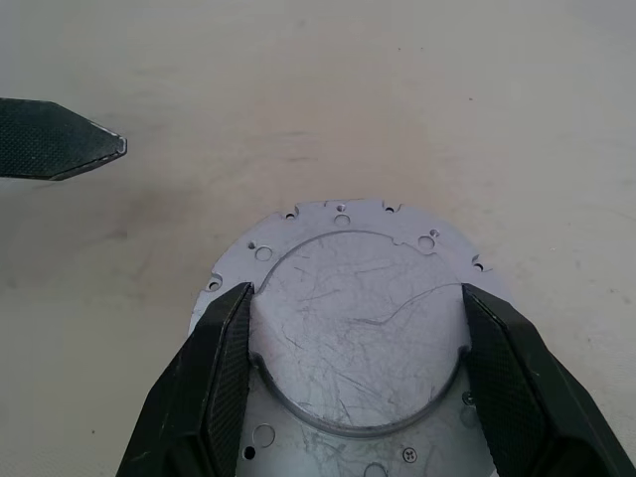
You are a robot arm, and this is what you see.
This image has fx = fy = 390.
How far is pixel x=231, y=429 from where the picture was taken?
I'd estimate 3 inches.
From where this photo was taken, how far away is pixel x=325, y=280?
Depth: 4 inches.
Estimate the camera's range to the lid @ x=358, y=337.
About 4 inches from the camera.
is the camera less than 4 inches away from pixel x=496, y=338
yes
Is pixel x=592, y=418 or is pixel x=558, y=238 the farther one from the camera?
Pixel x=558, y=238 is the farther one.
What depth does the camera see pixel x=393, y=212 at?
Maybe 5 inches.
